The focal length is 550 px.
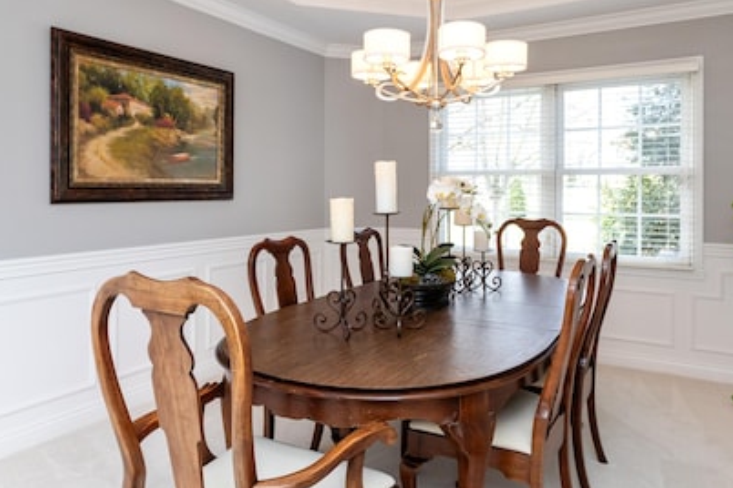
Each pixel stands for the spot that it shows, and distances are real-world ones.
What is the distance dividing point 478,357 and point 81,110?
244cm

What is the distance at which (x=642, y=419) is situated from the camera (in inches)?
119

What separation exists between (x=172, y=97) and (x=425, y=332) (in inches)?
90.0

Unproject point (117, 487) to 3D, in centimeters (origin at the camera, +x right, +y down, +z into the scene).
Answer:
(-104, 102, 250)

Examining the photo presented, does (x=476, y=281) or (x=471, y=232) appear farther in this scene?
(x=471, y=232)

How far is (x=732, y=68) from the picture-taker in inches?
133

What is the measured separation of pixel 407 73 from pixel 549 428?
162 centimetres

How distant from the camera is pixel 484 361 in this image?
168 cm

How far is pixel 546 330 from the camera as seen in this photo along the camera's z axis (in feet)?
6.62

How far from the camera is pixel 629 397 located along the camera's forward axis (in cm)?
334

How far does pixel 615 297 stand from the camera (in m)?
3.88

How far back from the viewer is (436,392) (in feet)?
4.91

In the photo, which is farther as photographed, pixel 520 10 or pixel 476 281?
pixel 520 10

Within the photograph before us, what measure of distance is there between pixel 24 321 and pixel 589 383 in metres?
2.73

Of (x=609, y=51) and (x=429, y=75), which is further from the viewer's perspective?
(x=609, y=51)

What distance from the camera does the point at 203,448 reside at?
1338mm

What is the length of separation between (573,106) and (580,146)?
1.00 feet

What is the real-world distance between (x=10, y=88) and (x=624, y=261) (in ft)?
12.5

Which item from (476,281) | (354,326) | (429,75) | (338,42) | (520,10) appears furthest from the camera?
(338,42)

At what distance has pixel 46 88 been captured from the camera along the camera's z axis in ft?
9.20

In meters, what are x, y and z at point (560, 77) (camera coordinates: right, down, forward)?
(1.43, -1.22, 3.89)

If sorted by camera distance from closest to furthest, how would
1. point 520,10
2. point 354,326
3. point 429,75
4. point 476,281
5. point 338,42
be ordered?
point 354,326, point 429,75, point 476,281, point 520,10, point 338,42

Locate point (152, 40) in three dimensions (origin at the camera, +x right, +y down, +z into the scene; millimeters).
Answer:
(-1262, -1211, 3263)
